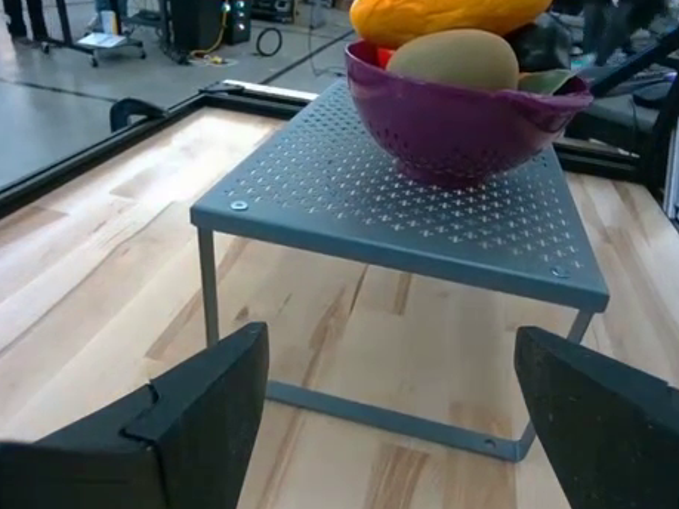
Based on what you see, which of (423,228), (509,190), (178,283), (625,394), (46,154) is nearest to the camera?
(625,394)

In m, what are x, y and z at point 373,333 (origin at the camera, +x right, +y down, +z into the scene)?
(0.029, 0.067, 0.405)

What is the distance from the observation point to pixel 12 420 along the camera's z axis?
12.20 inches

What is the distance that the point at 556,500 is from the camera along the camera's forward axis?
290 mm

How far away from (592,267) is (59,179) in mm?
565

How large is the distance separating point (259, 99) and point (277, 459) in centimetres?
73.0

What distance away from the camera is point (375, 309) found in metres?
0.43

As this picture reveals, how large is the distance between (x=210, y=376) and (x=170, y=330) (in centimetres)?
33.3

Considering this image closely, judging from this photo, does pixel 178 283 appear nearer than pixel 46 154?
Yes

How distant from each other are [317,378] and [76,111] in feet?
10.29

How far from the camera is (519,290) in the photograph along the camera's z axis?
248 mm

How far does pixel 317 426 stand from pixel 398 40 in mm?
250

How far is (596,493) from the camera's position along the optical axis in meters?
0.08

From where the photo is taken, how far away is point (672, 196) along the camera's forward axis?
68.2 centimetres

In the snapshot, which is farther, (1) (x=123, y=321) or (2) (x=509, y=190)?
(1) (x=123, y=321)

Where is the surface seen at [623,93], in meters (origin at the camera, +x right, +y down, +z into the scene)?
(0.579, -0.327, 0.960)

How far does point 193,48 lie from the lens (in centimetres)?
388.7

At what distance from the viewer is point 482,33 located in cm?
25.0

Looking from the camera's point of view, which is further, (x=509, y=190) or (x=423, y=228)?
(x=509, y=190)

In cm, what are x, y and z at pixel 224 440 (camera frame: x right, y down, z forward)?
(-1.9, 3.1, 7.9)

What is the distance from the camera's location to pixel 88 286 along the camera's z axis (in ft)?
1.40

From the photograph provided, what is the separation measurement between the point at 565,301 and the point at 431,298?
0.21 m

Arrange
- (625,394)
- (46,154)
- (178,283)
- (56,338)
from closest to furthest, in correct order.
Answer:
(625,394)
(56,338)
(178,283)
(46,154)
